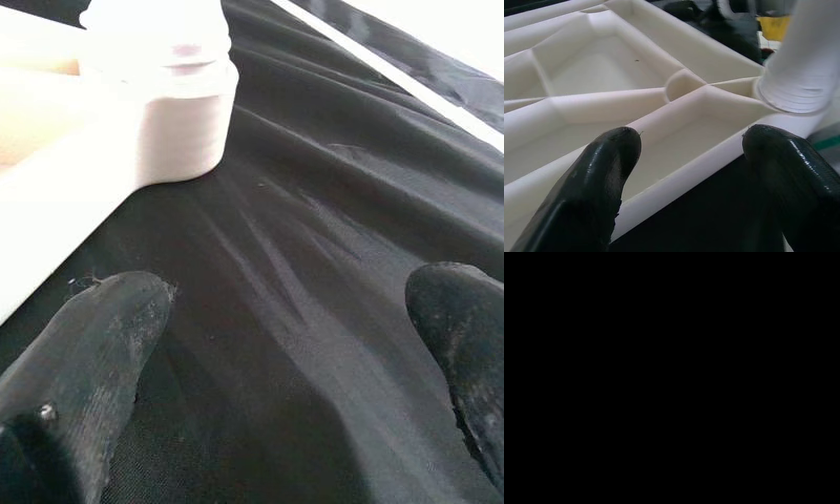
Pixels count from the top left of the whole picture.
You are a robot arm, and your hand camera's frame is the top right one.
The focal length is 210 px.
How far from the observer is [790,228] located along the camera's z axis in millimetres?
67

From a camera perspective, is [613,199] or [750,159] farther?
[750,159]

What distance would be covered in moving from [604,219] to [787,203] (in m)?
0.056

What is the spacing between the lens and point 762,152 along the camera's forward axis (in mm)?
83

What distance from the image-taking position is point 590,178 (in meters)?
0.061

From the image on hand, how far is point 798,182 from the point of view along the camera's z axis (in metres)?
0.063

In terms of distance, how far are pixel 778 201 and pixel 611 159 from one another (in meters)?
0.057

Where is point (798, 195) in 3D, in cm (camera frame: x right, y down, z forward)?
(3.6, 2.0, 6.3)

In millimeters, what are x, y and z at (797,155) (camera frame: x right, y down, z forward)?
(38, 9, 66)

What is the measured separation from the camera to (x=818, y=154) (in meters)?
0.066

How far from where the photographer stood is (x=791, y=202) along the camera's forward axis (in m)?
0.066

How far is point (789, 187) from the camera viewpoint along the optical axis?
0.218 feet

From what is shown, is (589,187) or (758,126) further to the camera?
(758,126)

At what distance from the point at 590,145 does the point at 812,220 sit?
0.234 ft

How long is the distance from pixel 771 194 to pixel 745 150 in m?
0.025

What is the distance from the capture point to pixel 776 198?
74mm
